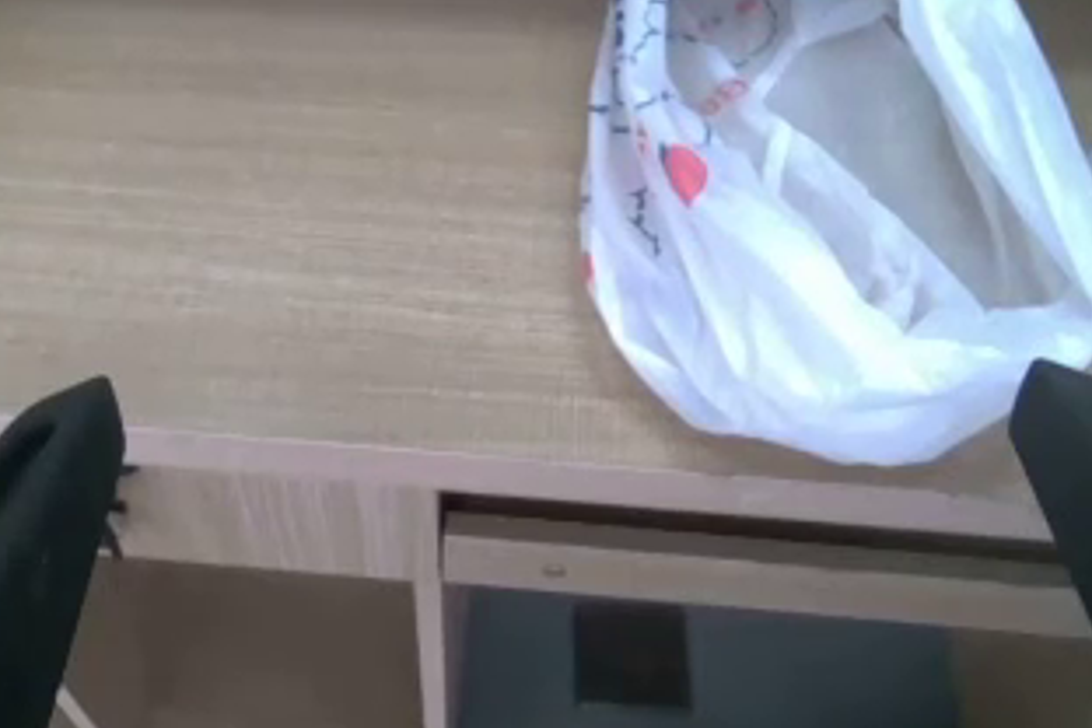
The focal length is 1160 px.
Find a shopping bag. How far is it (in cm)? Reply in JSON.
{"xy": [806, 159], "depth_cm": 52.9}
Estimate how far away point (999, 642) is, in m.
1.048
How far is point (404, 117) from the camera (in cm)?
55.5
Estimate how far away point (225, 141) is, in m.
0.542
